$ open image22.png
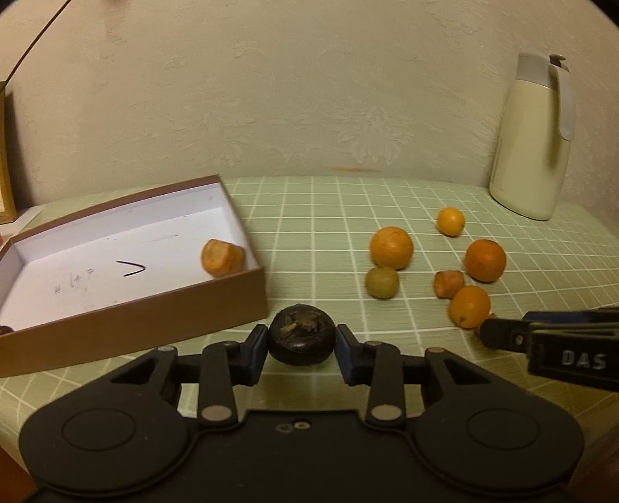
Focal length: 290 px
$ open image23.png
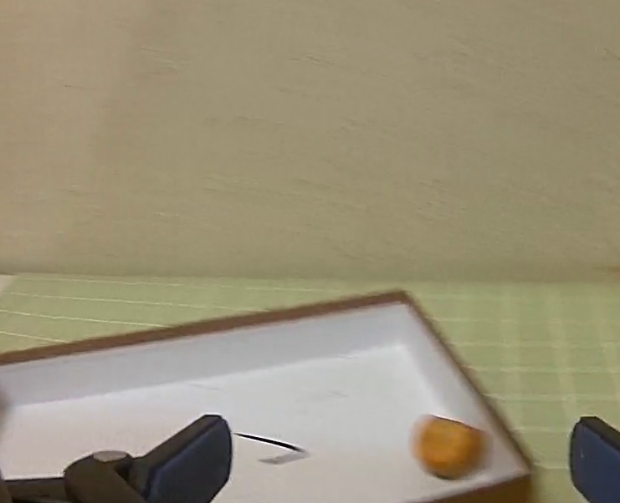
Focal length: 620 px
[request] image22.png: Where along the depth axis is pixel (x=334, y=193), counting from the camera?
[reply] 389 millimetres.
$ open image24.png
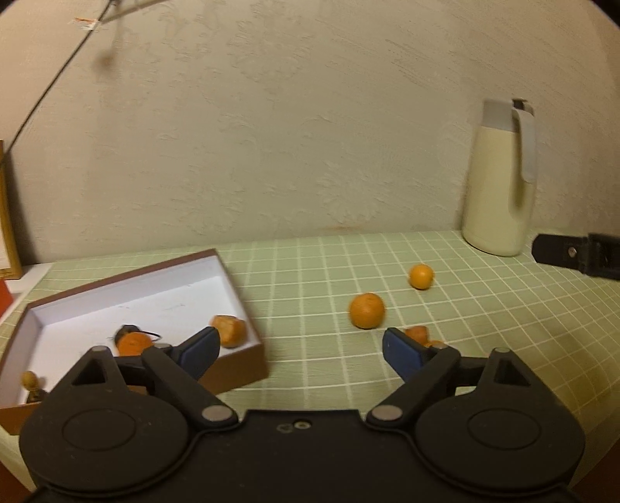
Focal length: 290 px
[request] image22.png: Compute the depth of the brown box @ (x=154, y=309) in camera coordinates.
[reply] 165 millimetres.
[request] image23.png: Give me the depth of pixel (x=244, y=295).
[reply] 561 millimetres.
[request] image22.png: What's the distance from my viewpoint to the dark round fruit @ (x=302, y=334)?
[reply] 142 millimetres.
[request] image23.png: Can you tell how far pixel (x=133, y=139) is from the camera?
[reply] 604 millimetres.
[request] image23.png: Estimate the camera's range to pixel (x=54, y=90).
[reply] 604 millimetres.
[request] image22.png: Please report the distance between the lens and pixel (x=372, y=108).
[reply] 402 millimetres.
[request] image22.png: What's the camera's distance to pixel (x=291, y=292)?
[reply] 232 millimetres.
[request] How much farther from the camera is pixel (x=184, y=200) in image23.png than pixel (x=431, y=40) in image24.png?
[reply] 253 millimetres.
